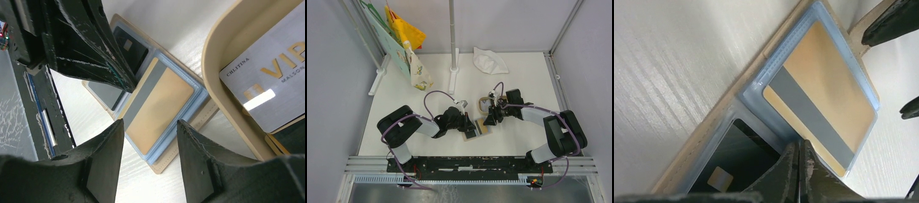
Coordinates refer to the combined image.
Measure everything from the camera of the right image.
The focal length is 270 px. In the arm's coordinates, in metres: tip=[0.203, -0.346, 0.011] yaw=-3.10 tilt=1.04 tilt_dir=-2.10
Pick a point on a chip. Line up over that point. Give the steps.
Chip: at (720, 179)
Where the gripper would land: (792, 144)
Gap right in the picture: about -0.048 m
Gap up in the picture: about -0.008 m
Picture right, in the arm's axes = (cos(yaw), sin(yaw)) = (cos(-3.10), sin(-3.10)) = (-0.999, -0.042)
Picture up, in the arm's axes = (-sin(yaw), cos(yaw)) = (0.042, -0.999)
Move = gap right * picture right + gap up * picture up = -0.048 * (-0.999, -0.042) + (-0.008) * (0.042, -0.999) = (0.048, 0.010) m
Target = tip + move = (0.203, -0.346) + (0.048, 0.010) = (0.251, -0.336) m
Length of the move = sqrt(0.048^2 + 0.010^2) = 0.049 m
Already lined up (within 0.02 m)? 0.049 >= 0.02, so no
